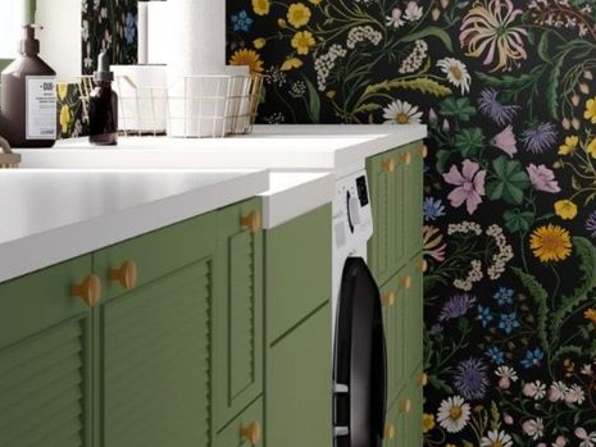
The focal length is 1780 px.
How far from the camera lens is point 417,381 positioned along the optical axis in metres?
4.43

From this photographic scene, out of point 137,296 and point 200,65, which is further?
point 200,65

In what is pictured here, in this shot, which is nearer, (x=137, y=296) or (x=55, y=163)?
(x=137, y=296)

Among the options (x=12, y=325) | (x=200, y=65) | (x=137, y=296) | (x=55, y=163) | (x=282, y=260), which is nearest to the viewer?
(x=12, y=325)

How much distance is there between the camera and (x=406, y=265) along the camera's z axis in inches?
166

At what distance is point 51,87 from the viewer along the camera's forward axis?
3417 millimetres

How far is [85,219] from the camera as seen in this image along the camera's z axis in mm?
1655

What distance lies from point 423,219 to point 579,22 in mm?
651

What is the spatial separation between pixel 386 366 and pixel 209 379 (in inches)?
57.3

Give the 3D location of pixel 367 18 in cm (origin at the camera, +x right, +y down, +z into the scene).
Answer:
(18, -53, 466)

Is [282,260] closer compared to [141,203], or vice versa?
[141,203]

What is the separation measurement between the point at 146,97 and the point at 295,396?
4.43 feet

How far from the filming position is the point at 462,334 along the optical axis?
15.3 feet

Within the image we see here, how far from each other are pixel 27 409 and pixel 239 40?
10.7ft

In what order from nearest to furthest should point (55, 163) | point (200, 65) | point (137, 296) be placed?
point (137, 296), point (55, 163), point (200, 65)

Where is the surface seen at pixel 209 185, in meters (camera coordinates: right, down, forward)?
(-0.11, -0.05, 2.17)

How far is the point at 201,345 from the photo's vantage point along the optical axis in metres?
2.13

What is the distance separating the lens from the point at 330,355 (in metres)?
3.09

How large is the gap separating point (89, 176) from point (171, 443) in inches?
21.2

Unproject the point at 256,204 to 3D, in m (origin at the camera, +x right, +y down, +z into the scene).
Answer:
(-0.06, -0.03, 2.45)

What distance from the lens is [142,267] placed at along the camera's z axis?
1854 millimetres

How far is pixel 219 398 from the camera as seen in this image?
2229 millimetres

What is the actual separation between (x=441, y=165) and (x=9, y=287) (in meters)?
3.24
